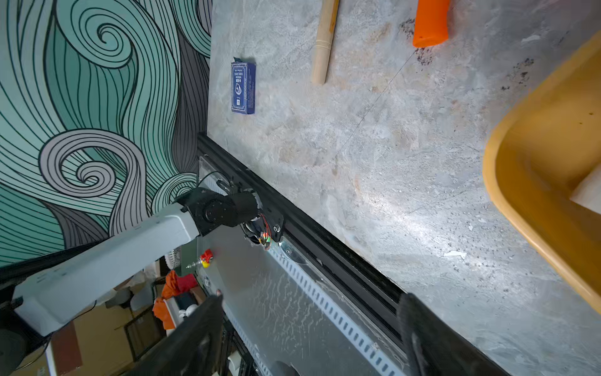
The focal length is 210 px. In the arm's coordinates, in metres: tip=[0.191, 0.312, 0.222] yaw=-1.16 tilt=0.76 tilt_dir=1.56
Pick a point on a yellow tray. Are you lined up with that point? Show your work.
Yellow tray: pixel (543, 148)
Spot straight below the gripper: (426, 204)
Offset right in the picture ≈ 0.087 m
Offset up in the picture ≈ 0.066 m
Picture right, in the arm's axes = (cos(yaw), sin(yaw)) = (cos(-1.16), sin(-1.16)) = (0.399, -0.917)
Picture up, in the arm's axes = (-sin(yaw), cos(yaw)) = (0.917, 0.399)
Move = offset right * picture right + offset up * picture up = 0.087 * (0.399, -0.917) + 0.066 * (0.917, 0.399) = (0.095, -0.053) m
Goal = tip + move = (0.191, 0.312) + (0.095, -0.053) = (0.286, 0.259) m
Distance to move = sqrt(0.095^2 + (-0.053)^2) = 0.109 m
Lined up (within 0.02 m)? 0.109 >= 0.02, so no
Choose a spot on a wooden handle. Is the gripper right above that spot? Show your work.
Wooden handle: pixel (332, 12)
Spot straight below the gripper: (426, 204)
Offset right in the picture ≈ -0.125 m
Offset up in the picture ≈ 0.227 m
Picture right, in the arm's axes = (cos(yaw), sin(yaw)) = (cos(-1.16), sin(-1.16)) = (0.399, -0.917)
Picture up, in the arm's axes = (-sin(yaw), cos(yaw)) = (0.917, 0.399)
Move = offset right * picture right + offset up * picture up = -0.125 * (0.399, -0.917) + 0.227 * (0.917, 0.399) = (0.158, 0.205) m
Goal = tip + move = (0.191, 0.312) + (0.158, 0.205) = (0.349, 0.517) m
Distance to move = sqrt(0.158^2 + 0.205^2) = 0.259 m
Lined up (within 0.02 m)? 0.259 >= 0.02, so no
